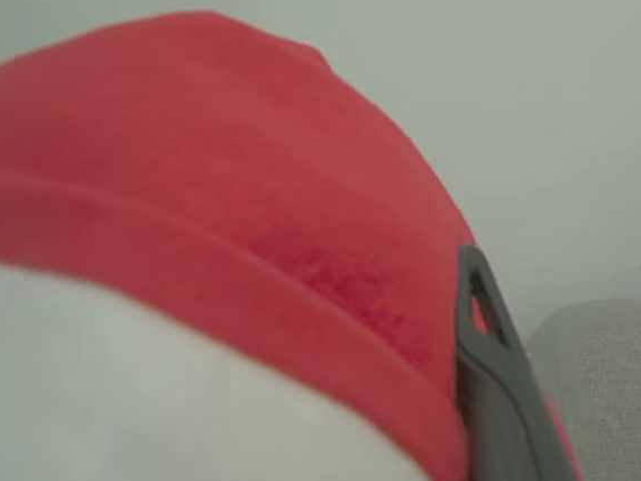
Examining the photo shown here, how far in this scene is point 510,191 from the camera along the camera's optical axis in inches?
26.44

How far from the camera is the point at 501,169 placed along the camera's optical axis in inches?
26.08

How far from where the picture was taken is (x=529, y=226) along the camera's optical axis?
684mm

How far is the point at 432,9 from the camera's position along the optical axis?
24.00 inches

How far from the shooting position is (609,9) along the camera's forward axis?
21.39 inches

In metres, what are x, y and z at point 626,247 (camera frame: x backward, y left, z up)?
(-0.651, -0.393, -0.010)

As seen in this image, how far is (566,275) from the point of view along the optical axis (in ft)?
2.285

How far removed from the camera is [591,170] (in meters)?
0.625

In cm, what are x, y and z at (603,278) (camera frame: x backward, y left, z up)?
(-68.0, -37.5, -5.2)

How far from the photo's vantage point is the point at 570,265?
688 millimetres

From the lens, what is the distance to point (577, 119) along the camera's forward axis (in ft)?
1.983

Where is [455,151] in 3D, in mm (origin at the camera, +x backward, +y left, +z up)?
(-674, -167, 113)
